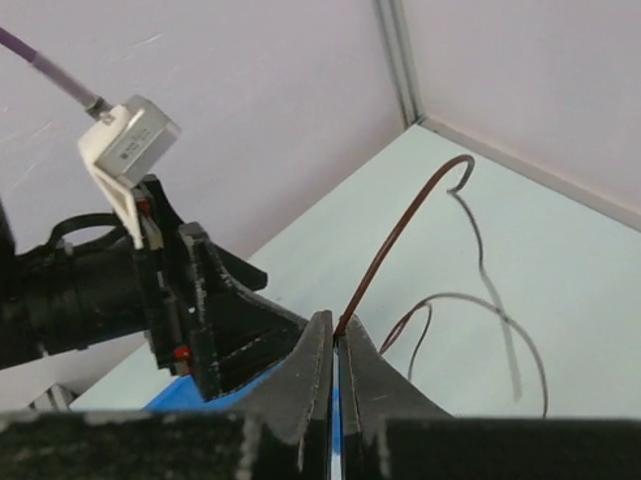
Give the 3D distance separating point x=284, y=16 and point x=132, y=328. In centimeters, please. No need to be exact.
53

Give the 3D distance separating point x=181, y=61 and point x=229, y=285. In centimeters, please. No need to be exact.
46

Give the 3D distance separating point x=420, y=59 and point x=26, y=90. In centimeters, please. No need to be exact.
54

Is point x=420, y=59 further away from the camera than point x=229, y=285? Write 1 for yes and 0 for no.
1

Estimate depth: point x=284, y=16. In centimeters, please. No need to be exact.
69

